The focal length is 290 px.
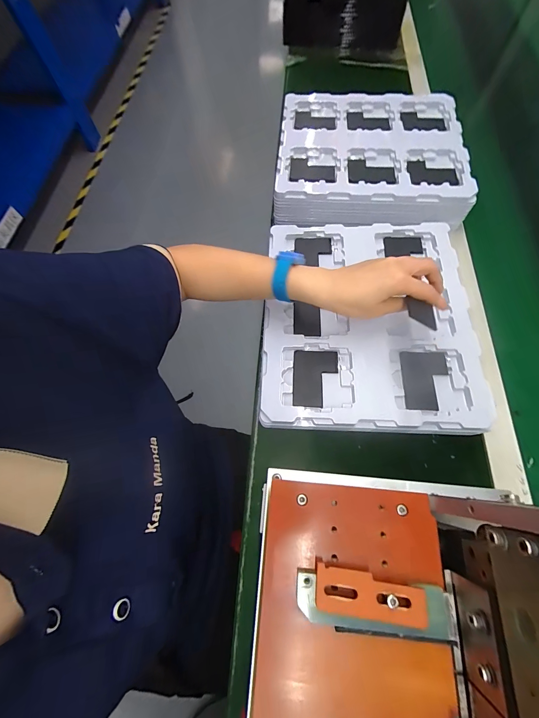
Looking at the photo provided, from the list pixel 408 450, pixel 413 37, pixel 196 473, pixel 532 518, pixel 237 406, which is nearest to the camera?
pixel 532 518

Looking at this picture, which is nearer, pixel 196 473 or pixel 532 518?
pixel 532 518

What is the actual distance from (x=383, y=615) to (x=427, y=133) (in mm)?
684

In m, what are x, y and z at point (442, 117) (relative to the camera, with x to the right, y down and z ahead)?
(0.322, -0.449, 0.532)

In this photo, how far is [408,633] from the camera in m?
0.204

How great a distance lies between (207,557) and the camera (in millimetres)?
444

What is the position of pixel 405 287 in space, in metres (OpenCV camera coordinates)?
(0.144, -0.076, 0.304)

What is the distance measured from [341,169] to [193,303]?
356 mm

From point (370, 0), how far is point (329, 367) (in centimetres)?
92.3

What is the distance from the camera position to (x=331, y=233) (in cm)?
45.7

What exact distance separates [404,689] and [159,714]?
4.294ft

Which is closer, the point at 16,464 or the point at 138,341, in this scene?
the point at 16,464

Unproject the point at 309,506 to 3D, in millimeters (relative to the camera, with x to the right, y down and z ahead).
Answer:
(35, 129, 249)

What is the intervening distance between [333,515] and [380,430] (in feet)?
0.486

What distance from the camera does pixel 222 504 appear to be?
48.6cm

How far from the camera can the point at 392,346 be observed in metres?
0.379

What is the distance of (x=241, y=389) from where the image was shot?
63.8 centimetres

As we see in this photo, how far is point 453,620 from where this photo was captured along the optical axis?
210mm

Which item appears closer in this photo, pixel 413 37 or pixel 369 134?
pixel 369 134

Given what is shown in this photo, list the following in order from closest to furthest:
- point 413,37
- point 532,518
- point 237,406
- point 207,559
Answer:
1. point 532,518
2. point 207,559
3. point 237,406
4. point 413,37

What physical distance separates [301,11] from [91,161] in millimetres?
1653

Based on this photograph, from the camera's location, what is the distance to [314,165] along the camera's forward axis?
1.644 ft

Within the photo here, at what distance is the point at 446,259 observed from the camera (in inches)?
16.63
